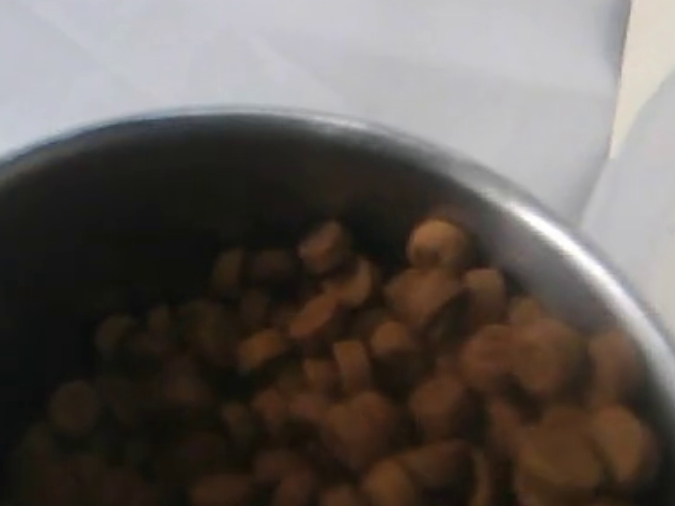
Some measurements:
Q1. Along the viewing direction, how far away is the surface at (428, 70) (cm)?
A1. 35.2 centimetres.

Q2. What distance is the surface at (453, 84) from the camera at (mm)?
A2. 358 millimetres.

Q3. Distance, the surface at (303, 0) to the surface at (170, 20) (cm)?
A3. 5.2 centimetres.

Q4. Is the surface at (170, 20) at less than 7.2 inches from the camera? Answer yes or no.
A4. No.

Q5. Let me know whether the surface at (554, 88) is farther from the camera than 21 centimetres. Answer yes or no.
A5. Yes.

